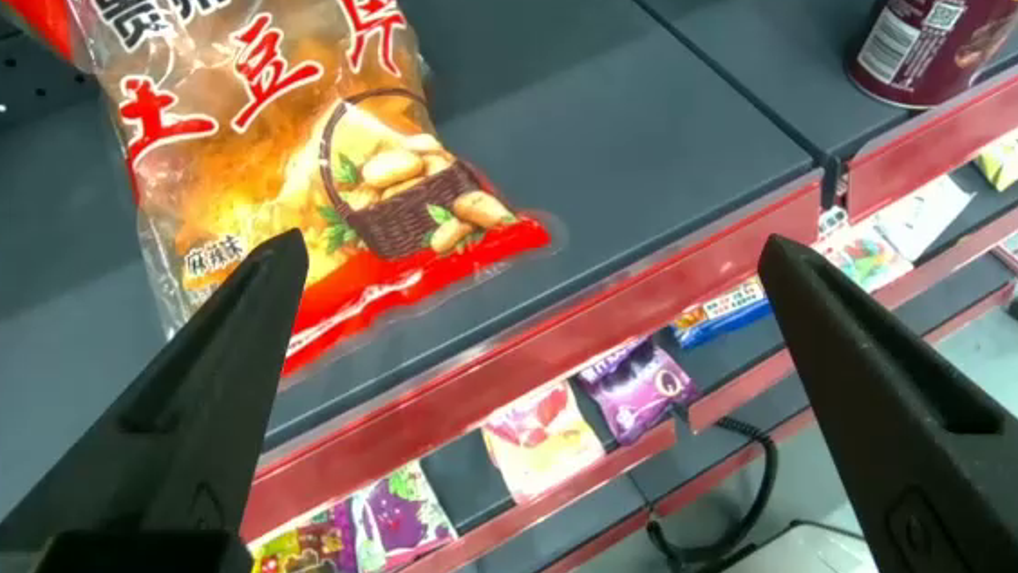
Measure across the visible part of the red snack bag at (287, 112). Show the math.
Real size ≈ 14.0 cm
Endpoints: (136, 187), (415, 49)
Size in pixels = √((415 - 136)² + (187 - 49)²) = 311 px
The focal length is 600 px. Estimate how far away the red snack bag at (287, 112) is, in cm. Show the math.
Depth = focal length × real size / size in pixels = 600 × 14.0 / 311 = 27.0 cm
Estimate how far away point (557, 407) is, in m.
0.662
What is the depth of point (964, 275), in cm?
118.2
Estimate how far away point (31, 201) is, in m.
0.360
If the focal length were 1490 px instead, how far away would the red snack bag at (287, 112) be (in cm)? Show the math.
Depth = focal length × real size / size in pixels = 1490 × 14.0 / 311 = 67.1 cm
